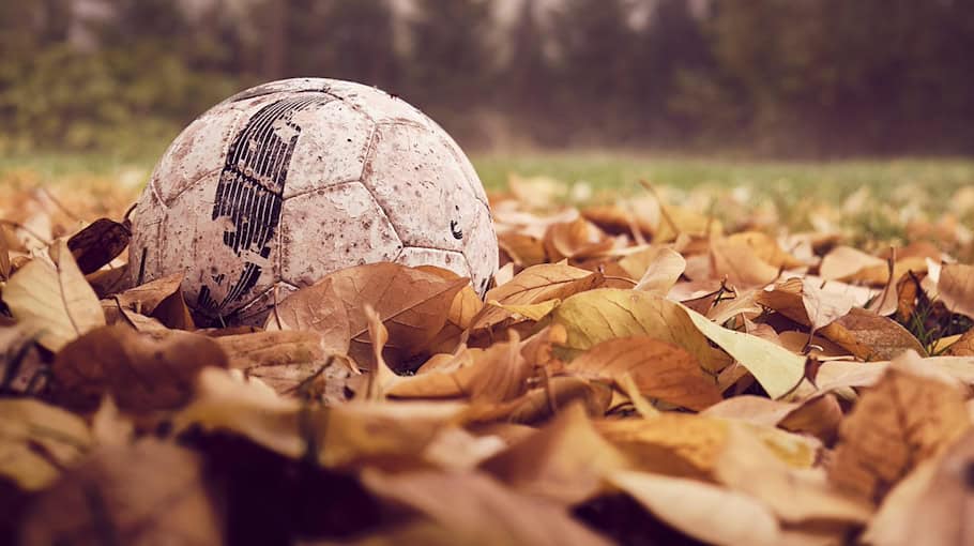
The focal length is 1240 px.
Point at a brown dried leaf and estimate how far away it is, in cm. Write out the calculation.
Pixel: (133, 368)
Edge pixels: (54, 375), (225, 360)
Apparent size = √((225 - 54)² + (375 - 360)²) = 172 px
True size ≈ 8.0 cm
Depth = focal length · true size / apparent size = 1240 · 8.0 / 172 = 57.7 cm
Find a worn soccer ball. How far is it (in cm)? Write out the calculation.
Pixel: (306, 197)
Edge pixels: (136, 216), (476, 178)
Apparent size = √((476 - 136)² + (216 - 178)²) = 342 px
True size ≈ 21.1 cm
Depth = focal length · true size / apparent size = 1240 · 21.1 / 342 = 76.5 cm
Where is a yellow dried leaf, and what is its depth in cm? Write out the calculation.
Pixel: (633, 320)
Edge pixels: (558, 307), (729, 359)
Apparent size = √((729 - 558)² + (359 - 307)²) = 179 px
True size ≈ 10.0 cm
Depth = focal length · true size / apparent size = 1240 · 10.0 / 179 = 69.3 cm
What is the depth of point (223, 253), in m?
0.75
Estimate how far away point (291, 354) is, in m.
0.64
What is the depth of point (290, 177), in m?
0.75
